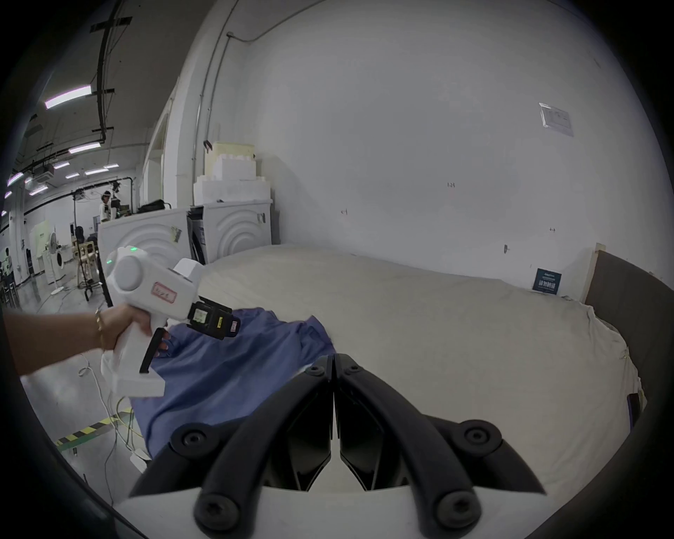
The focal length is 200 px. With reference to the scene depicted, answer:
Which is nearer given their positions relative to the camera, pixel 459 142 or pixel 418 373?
pixel 418 373

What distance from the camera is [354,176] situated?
1156mm

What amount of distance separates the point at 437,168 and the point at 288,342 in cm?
105.7

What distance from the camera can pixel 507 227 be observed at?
2.476 ft

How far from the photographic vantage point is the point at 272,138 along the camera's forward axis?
143.0cm

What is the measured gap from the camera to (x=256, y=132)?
4.981ft

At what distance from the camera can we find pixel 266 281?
0.750 meters

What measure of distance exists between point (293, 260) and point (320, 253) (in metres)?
0.199

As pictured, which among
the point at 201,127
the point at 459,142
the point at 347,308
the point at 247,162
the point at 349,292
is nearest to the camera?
the point at 347,308

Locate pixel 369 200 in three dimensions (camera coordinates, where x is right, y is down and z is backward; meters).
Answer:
(0.192, -0.422, -1.147)

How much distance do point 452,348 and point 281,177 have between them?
161.3cm

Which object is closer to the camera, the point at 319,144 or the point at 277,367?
the point at 277,367

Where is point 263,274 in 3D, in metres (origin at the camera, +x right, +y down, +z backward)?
(-0.319, 0.019, -0.822)

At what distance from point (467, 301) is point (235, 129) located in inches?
101.30

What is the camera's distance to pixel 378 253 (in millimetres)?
1203

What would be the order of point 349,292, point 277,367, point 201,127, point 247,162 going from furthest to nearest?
point 201,127 > point 247,162 > point 349,292 > point 277,367

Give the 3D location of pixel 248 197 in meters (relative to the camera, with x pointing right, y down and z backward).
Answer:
(-0.643, -0.524, -1.295)

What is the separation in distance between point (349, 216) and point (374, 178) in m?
0.290

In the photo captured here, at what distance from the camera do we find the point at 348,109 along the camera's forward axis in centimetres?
102.8

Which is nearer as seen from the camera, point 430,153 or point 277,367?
point 277,367

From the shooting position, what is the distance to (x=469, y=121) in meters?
0.694

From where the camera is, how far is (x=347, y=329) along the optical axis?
0.487m

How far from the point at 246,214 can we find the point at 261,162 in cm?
67.2
